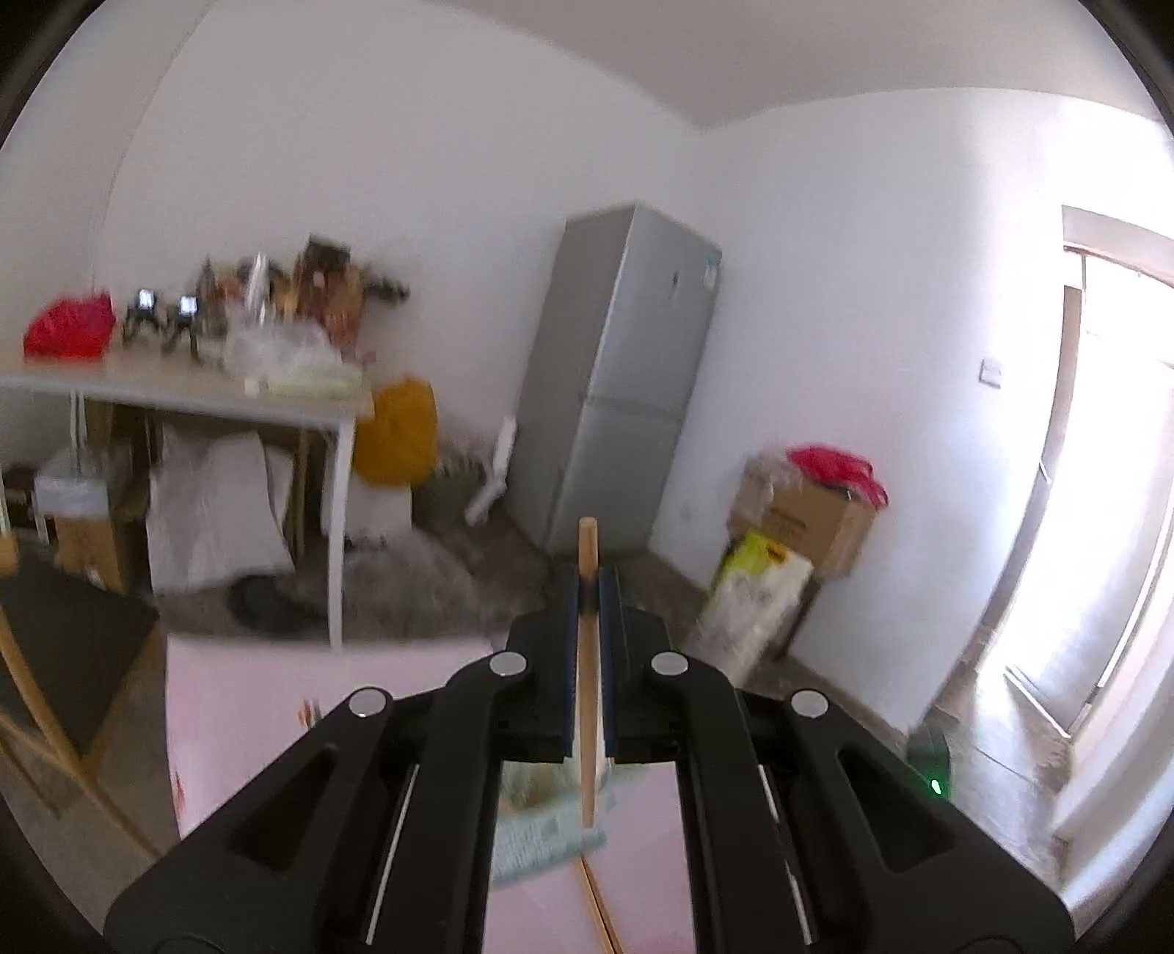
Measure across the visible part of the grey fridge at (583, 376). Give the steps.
Physical size: about 84.6 cm
Edge pixels: (527, 361), (689, 404)
Apparent size = sqrt((689 - 527)^2 + (404 - 361)^2) = 168 px
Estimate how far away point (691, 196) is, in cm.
233.9
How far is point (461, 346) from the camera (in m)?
2.09
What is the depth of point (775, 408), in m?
1.88
